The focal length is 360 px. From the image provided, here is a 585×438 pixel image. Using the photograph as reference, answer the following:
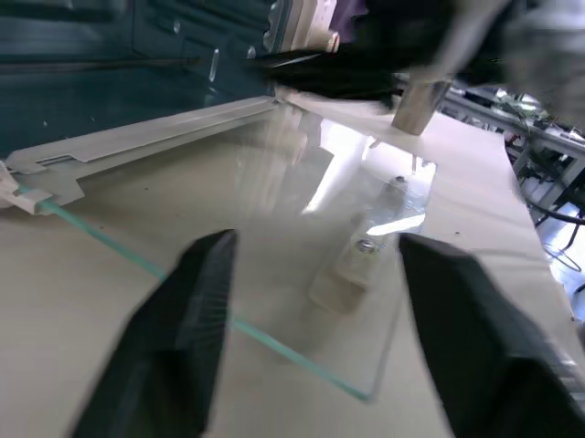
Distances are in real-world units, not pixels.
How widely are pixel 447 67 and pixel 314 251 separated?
0.124 meters

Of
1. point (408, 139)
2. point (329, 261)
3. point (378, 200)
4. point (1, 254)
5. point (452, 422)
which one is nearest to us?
point (452, 422)

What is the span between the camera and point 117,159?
0.183 m

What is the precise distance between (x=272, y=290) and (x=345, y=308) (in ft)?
0.126

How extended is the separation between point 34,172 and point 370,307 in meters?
0.171

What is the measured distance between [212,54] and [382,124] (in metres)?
0.255

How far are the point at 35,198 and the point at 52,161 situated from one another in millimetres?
18

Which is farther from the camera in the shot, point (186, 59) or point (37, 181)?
point (186, 59)

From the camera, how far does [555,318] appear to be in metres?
0.247

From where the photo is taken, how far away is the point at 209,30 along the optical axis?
36.4 centimetres

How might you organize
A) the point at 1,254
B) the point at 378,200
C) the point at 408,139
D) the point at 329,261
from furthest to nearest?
the point at 408,139
the point at 378,200
the point at 329,261
the point at 1,254

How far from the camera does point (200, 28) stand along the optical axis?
0.360m

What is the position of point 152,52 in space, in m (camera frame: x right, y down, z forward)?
(-0.138, -0.166, 0.351)

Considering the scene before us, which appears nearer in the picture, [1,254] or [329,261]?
[1,254]

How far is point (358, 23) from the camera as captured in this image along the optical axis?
190mm

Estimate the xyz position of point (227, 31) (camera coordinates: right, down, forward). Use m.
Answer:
(-0.067, -0.195, 0.368)

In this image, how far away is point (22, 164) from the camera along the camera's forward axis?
151 mm

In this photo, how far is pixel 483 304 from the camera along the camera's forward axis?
0.067 metres

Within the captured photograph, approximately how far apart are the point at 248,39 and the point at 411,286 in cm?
35.5

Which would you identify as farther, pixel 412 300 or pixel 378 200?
pixel 378 200

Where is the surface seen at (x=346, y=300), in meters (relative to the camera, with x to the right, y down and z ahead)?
(0.028, 0.042, 0.189)

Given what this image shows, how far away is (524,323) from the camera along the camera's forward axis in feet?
0.213

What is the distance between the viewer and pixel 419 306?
0.290ft
